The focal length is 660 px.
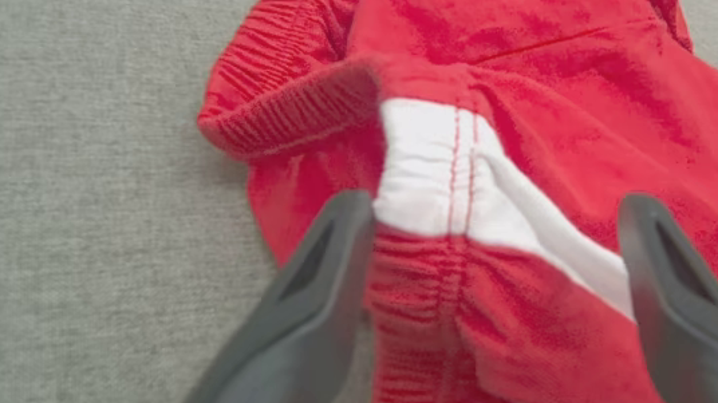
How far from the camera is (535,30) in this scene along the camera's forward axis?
20.3 centimetres

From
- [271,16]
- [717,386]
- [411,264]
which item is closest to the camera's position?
[717,386]

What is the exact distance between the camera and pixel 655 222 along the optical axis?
0.089 m

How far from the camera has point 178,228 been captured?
18.2 cm

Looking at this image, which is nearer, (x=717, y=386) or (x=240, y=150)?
(x=717, y=386)

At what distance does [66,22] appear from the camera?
227 mm

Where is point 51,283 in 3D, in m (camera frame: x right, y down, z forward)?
(-0.066, 0.018, 0.166)

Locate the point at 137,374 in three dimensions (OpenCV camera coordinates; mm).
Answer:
(-45, 36, 155)

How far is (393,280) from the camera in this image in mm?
128

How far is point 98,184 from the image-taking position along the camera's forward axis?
0.186 metres

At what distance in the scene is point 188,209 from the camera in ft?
0.610

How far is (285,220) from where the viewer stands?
180 mm

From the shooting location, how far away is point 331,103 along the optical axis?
16.7 centimetres

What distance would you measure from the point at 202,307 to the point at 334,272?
0.285 feet

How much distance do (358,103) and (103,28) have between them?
10.7 cm

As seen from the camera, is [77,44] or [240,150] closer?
[240,150]

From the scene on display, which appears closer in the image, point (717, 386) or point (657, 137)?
point (717, 386)

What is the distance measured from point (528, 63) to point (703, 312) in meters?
0.142

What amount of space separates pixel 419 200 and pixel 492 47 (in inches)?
3.70

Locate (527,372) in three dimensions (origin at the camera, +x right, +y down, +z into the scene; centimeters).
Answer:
(3.3, 3.4, 12.9)

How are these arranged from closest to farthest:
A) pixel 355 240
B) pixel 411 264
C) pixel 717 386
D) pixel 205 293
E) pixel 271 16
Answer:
pixel 717 386 → pixel 355 240 → pixel 411 264 → pixel 205 293 → pixel 271 16

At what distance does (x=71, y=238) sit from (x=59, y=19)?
89mm

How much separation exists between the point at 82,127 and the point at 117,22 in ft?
0.169
